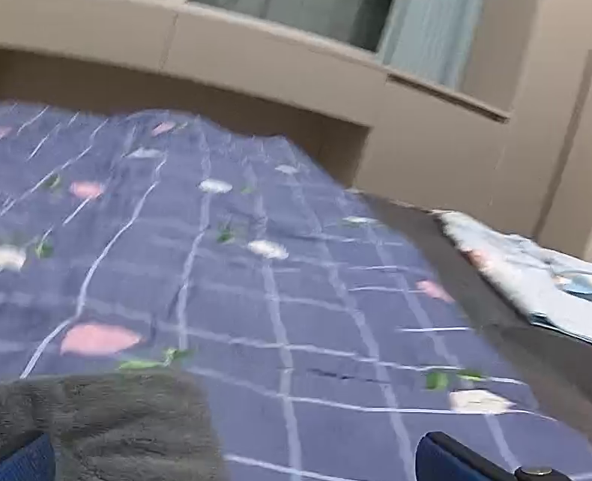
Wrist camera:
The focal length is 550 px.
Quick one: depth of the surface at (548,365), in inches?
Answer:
about 22.9 inches
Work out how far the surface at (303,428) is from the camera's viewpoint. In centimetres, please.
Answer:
about 27.3 centimetres
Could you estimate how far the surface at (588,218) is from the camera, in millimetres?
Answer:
about 1963 millimetres
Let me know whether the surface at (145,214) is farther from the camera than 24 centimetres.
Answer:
yep
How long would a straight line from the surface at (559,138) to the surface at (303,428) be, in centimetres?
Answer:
about 189.5 centimetres
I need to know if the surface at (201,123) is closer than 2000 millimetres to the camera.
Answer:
yep
